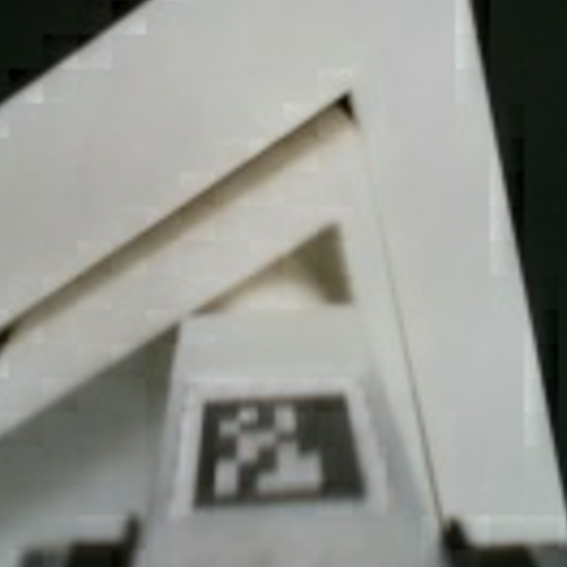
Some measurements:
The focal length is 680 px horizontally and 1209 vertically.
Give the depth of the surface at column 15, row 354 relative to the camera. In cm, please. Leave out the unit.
11.7
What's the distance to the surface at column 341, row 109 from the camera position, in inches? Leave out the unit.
4.5
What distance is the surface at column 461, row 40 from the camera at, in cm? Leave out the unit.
11.0
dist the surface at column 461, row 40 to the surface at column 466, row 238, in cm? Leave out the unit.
1.8
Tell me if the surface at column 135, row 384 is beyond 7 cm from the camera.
yes
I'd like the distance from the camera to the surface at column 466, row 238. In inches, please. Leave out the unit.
4.5
